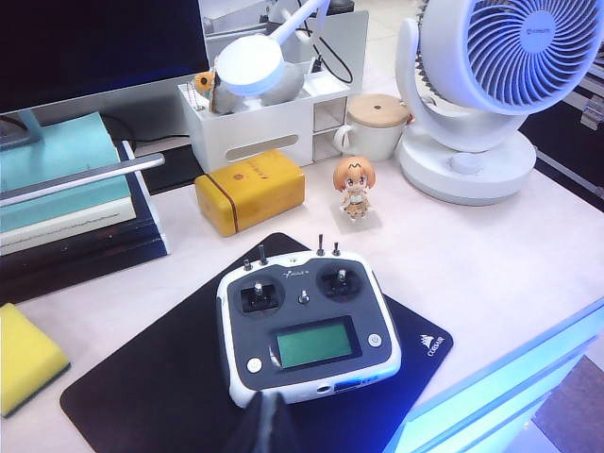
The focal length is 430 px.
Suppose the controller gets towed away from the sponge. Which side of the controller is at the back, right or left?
left
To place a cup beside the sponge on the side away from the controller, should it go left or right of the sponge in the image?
left
